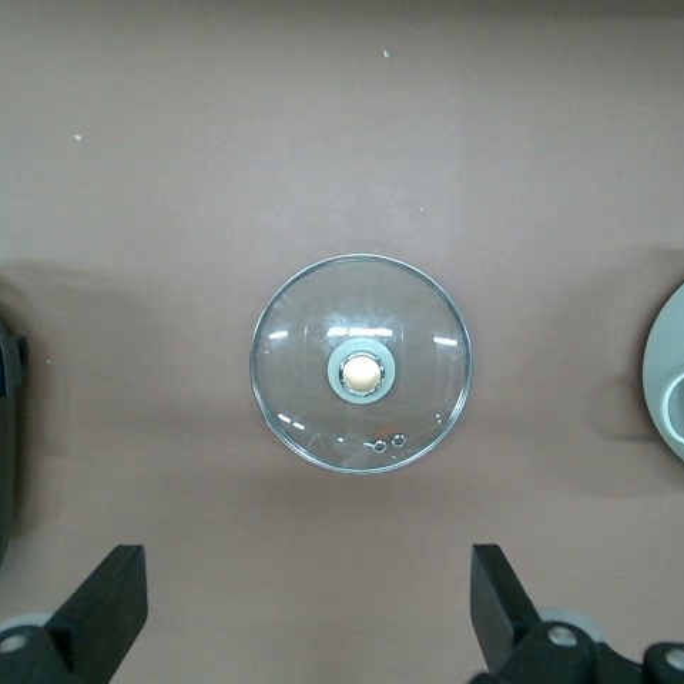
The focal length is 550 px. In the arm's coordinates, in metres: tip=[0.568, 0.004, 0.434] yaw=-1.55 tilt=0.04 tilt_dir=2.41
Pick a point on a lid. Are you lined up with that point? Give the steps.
Lid: pixel (361, 345)
Going straight down, the gripper lands at: (347, 362)
Error right in the image ~ 0.015 m
Error up in the image ~ 0.015 m
Image right, in the arm's axes = (cos(yaw), sin(yaw)) = (cos(-1.55), sin(-1.55)) = (0.021, -1.000)
Image up, in the arm's axes = (-sin(yaw), cos(yaw)) = (1.000, 0.021)
Move = error right * image right + error up * image up = 0.015 * (0.021, -1.000) + 0.015 * (1.000, 0.021) = (0.015, -0.015) m
Target = tip + move = (0.568, 0.004) + (0.015, -0.015) = (0.583, -0.011) m
Distance to move = sqrt(0.015**2 + (-0.015)**2) = 0.021 m
Lined up (within 0.02 m)? 0.021 >= 0.02, so no
